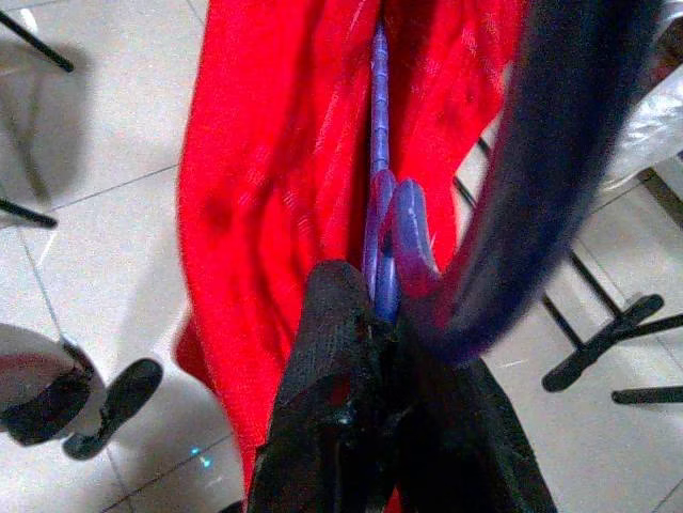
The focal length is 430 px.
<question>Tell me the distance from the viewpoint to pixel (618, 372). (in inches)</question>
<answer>~34.9 in</answer>
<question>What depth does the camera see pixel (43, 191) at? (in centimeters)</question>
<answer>~78.0 cm</answer>
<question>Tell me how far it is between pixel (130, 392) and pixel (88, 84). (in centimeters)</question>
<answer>~62.4 cm</answer>
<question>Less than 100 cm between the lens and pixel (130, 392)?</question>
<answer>Yep</answer>
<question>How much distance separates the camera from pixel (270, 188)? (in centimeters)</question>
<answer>~12.8 cm</answer>
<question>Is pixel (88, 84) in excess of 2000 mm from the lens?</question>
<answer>Nope</answer>
